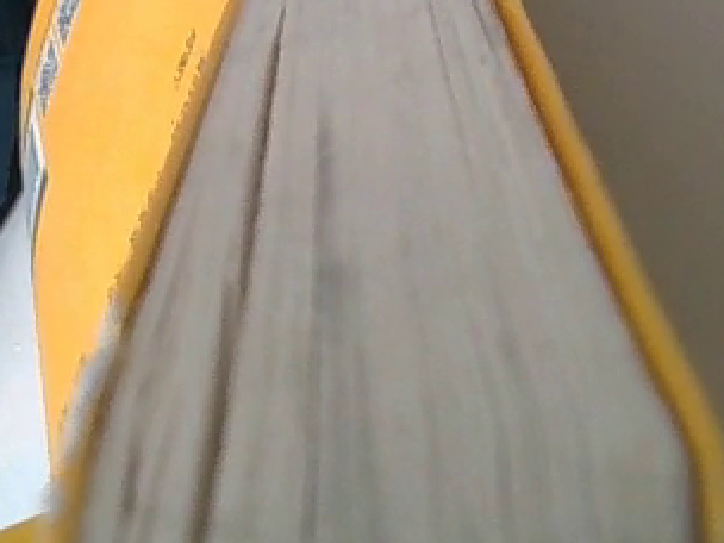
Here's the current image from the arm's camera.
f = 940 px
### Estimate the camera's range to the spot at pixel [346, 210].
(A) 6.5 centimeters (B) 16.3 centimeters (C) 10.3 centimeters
A

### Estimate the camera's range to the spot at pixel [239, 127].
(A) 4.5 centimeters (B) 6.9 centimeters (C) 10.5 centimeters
B

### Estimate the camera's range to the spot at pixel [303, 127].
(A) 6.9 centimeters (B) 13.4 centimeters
A

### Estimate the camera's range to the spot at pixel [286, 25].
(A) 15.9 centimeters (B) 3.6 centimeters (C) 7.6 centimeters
C

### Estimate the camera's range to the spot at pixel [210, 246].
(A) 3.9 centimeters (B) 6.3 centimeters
B

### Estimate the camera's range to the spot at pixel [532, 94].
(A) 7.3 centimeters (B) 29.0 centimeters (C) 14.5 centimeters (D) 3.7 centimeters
A

